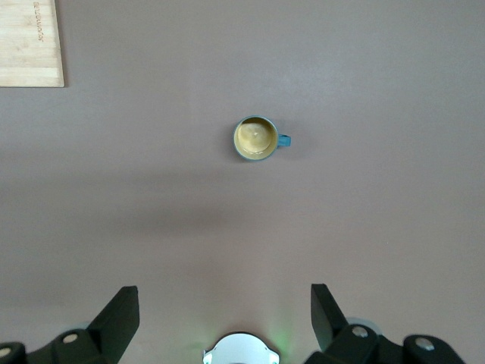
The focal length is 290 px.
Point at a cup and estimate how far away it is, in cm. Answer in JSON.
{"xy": [256, 136], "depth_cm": 61.0}
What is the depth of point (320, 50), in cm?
57.2
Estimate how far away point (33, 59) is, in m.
0.591
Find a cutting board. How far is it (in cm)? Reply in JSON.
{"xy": [31, 64], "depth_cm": 59.3}
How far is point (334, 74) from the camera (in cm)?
58.1
